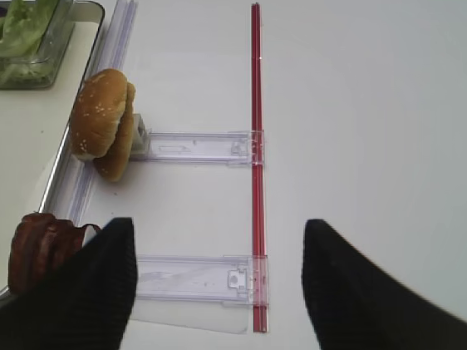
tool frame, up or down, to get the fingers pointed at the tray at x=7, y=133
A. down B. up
A
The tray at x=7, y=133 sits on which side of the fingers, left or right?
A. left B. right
A
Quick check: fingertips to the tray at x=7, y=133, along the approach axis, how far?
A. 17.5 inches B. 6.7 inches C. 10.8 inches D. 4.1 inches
C
